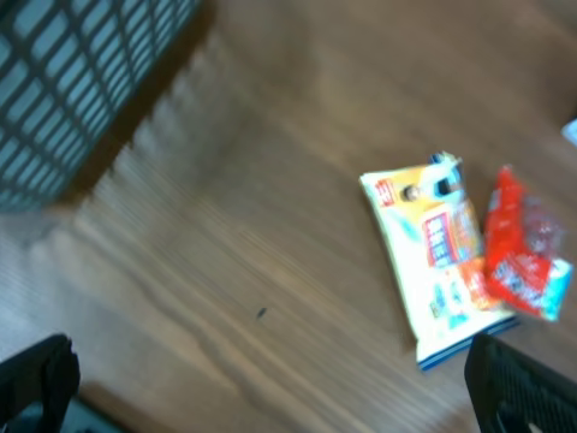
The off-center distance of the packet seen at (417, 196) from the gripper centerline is 156mm right.
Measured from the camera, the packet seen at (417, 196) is 420mm away.
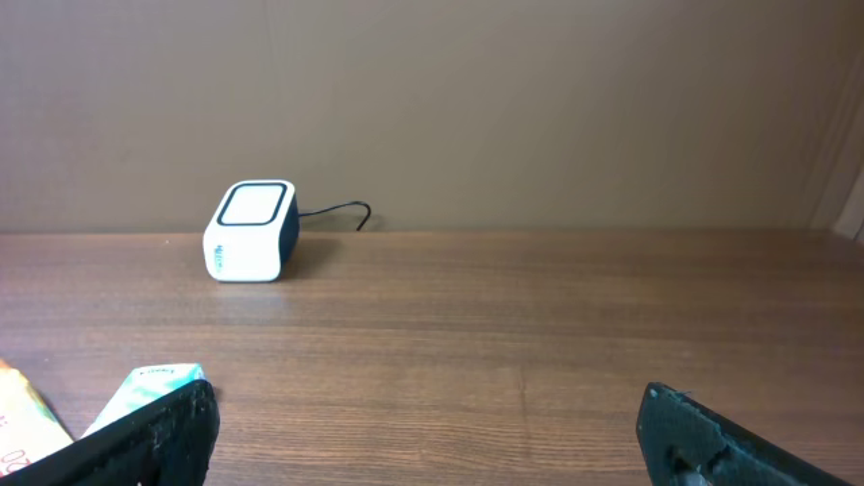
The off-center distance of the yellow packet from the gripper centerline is 267mm left.
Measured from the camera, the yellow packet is 294mm away.
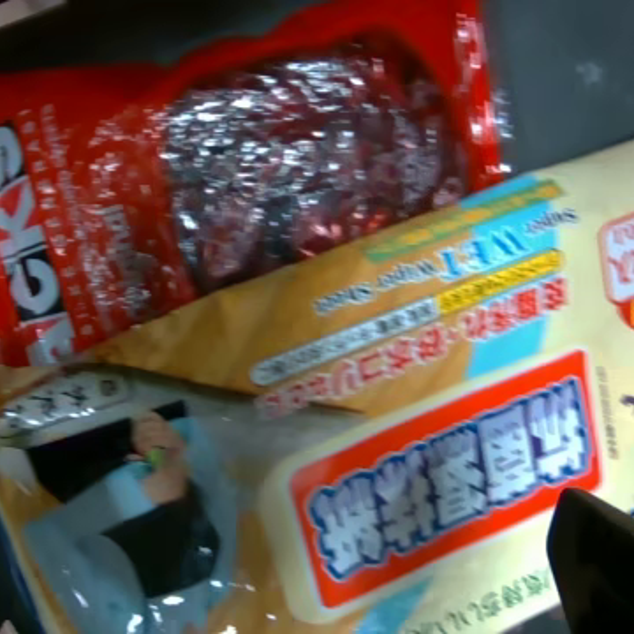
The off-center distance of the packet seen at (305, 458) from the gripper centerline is 10mm right.
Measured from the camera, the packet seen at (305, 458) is 129mm away.
